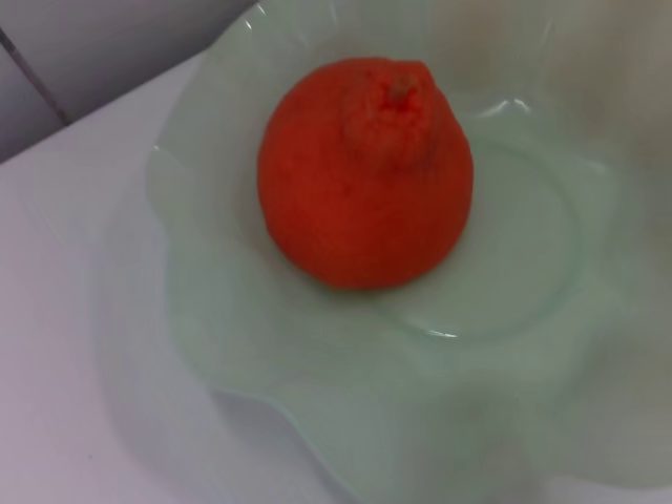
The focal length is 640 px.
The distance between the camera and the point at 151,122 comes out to 299 mm.
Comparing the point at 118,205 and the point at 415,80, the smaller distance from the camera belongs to the point at 415,80.
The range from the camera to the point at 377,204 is 206 mm.
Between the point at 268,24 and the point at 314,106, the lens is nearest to the point at 314,106.
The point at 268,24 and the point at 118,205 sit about 101 mm from each other.
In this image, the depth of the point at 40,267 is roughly 272 mm.
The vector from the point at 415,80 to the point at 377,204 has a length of 40 mm.
